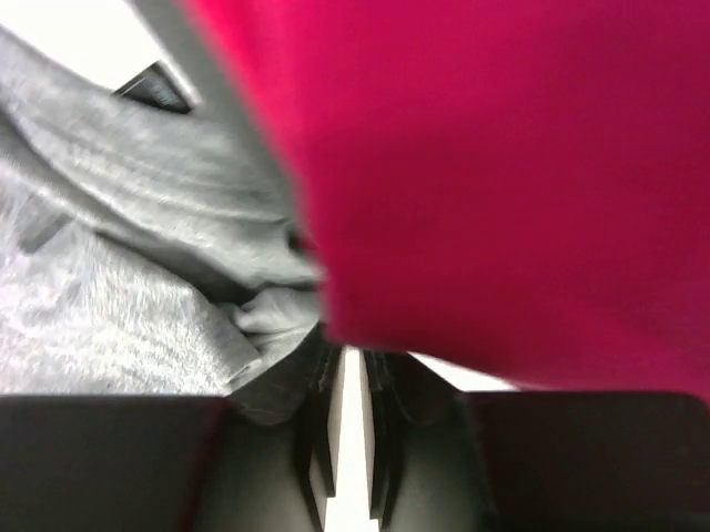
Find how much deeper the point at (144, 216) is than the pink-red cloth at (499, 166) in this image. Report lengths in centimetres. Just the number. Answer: 5.1
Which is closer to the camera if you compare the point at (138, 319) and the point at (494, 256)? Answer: point at (494, 256)
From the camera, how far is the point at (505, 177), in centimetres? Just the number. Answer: 11.0
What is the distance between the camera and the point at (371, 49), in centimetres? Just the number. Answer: 9.9
